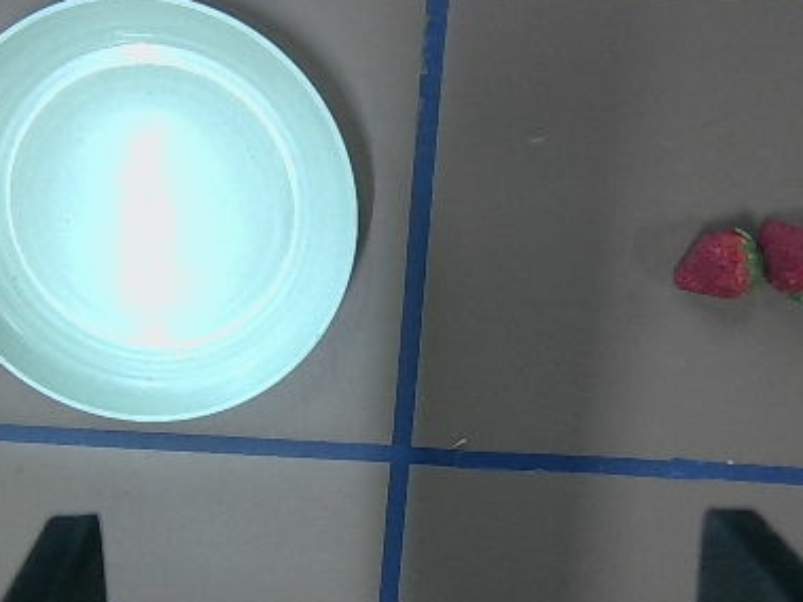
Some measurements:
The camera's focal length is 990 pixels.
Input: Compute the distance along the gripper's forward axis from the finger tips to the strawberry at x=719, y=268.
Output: About 29.8 cm.
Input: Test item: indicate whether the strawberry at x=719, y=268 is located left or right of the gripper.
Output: Right.
